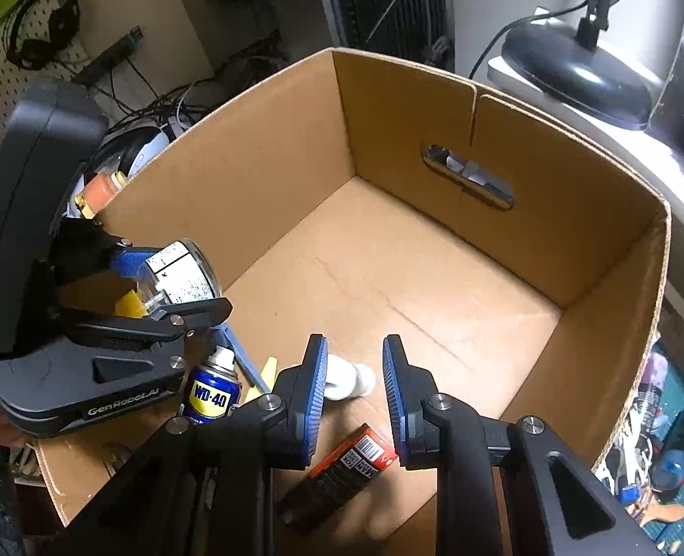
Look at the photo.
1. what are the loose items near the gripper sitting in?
an open cardboard box
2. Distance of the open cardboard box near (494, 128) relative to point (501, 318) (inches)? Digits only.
6.0
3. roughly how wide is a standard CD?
A standard CD is about 12 cm across.
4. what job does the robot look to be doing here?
It looks like it's picking items out of a box or putting them into it.
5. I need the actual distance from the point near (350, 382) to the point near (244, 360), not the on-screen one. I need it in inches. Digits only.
4.7
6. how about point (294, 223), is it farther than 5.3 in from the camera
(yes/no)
yes
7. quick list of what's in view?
Black gripper fingers, an open cardboard box, a WD-40 can, a clear container with a white label, a white item, a dark red and black item with a barcode, and some cables.
